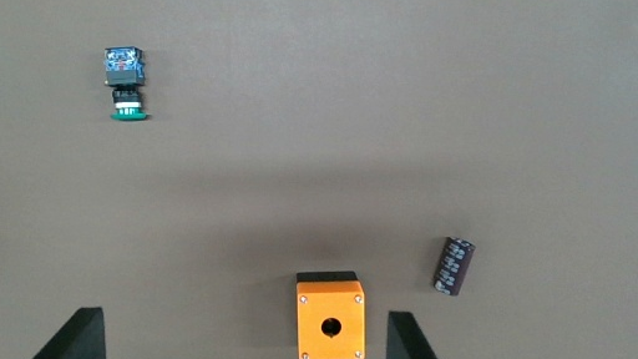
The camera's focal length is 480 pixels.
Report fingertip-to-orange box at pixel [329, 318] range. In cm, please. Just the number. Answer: 38.7
